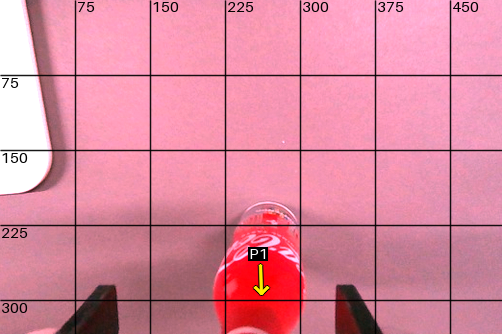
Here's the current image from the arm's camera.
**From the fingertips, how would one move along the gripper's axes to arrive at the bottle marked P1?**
The bottle marked P1 is 1.7 cm right, 0.9 cm down and 1.6 cm forward.

